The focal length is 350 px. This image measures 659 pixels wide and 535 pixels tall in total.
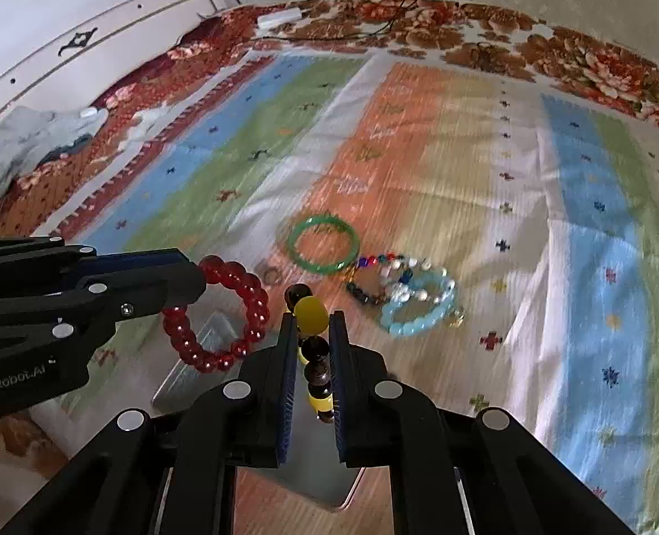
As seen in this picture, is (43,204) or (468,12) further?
(468,12)

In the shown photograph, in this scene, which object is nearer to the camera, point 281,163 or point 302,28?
point 281,163

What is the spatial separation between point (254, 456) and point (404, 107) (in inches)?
22.10

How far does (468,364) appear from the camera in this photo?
262 millimetres

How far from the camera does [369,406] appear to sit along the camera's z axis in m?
0.078

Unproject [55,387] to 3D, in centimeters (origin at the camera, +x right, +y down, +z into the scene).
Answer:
(-7.7, 3.6, 7.0)

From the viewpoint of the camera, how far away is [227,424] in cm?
6.9

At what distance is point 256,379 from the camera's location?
0.282 ft

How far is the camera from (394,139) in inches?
18.27

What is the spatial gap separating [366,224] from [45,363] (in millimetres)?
336

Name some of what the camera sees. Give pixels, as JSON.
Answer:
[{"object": "red bracelet", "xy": [230, 319]}]

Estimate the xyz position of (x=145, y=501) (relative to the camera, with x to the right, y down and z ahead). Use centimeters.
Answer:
(-3.8, 5.1, 5.3)

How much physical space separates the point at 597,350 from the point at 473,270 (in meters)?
0.156

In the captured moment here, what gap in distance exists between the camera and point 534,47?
0.624 metres

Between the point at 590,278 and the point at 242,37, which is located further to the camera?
the point at 242,37

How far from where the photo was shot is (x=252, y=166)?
44.7 centimetres

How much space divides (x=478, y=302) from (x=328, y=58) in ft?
2.119

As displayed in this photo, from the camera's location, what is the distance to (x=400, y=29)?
73.0 cm
